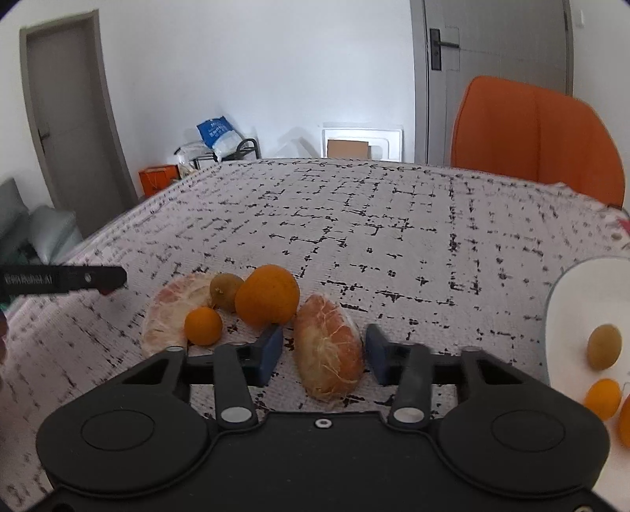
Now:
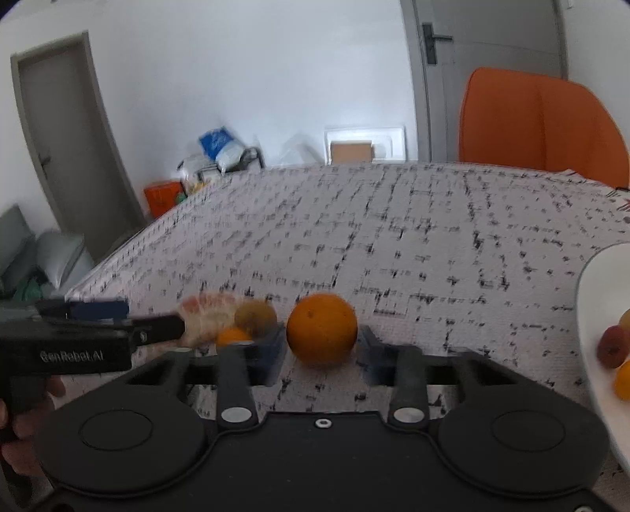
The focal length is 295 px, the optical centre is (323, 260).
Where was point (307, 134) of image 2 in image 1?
[304, 130]
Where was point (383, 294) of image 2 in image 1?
[348, 289]
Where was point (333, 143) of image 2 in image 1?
[330, 140]
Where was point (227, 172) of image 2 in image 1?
[222, 161]
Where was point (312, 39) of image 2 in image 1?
[318, 36]
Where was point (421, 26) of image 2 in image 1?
[429, 31]
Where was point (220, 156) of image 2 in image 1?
[217, 145]
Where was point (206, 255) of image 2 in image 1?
[184, 239]
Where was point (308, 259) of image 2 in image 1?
[279, 249]
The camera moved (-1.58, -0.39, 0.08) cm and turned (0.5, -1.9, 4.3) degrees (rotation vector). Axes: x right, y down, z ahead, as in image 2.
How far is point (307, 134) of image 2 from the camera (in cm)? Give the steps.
Match in image 1: (304, 130)
Lens distortion: too large to triangulate
Estimated depth: about 166.1 cm
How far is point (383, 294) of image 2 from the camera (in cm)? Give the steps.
Match in image 1: (348, 289)
Lens distortion: small
Corrected for the turn = (348, 289) rotated by (-0.5, 1.9, -4.3) degrees = (360, 289)
Parallax in x = 360 - 383 = -23 px
Pixels from centre = 360 - 323 = 37 px
Depth = (focal length * move right - pixels from centre * move ahead) / parallax = (295 * (-1.58) - 37 * 0.08) / (-23) = (-466.1 - 2.96) / (-23) = -469.06 / (-23) = 20.4 cm
